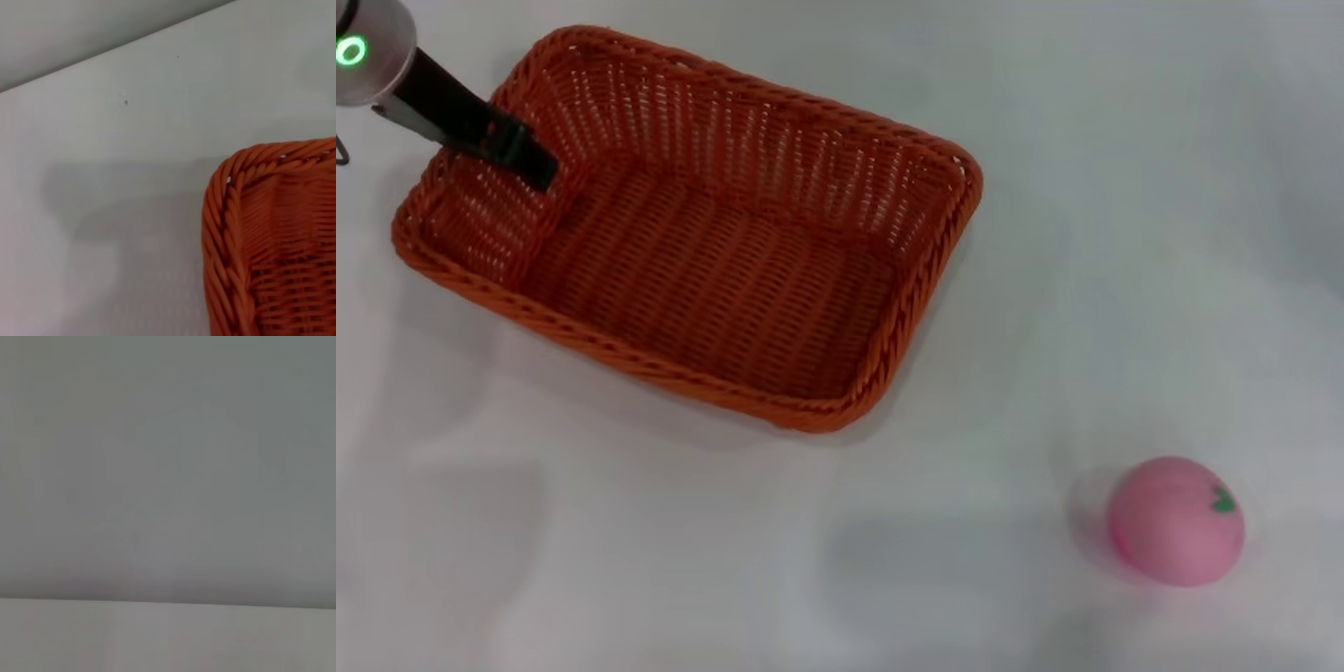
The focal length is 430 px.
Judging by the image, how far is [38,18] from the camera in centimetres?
28.7

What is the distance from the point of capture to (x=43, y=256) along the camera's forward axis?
0.261m

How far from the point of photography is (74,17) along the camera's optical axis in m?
0.304

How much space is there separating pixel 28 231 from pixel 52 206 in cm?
2.1

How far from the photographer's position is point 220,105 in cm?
30.5

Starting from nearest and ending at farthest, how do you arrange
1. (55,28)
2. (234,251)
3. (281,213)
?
(234,251) → (281,213) → (55,28)

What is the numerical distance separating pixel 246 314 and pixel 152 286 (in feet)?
0.316

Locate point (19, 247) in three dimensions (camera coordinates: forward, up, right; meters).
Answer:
(0.263, -0.050, -0.093)

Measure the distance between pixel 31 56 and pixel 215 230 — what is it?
21.2 centimetres

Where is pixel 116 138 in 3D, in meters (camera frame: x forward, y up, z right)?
(0.293, 0.021, -0.036)

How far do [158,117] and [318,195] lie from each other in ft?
0.401

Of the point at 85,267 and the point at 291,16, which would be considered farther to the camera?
the point at 291,16

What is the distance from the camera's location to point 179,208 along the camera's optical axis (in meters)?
0.274

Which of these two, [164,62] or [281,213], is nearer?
[281,213]

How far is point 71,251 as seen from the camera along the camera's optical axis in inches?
10.33

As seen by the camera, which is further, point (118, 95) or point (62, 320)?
point (118, 95)

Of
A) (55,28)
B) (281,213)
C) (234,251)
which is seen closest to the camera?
(234,251)

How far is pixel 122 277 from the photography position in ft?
0.842

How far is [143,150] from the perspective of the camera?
290mm

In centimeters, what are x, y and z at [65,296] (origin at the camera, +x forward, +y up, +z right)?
(25.2, -7.7, -6.1)

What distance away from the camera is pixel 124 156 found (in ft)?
0.944

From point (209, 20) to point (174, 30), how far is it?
0.029m

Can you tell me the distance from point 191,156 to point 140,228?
60 millimetres
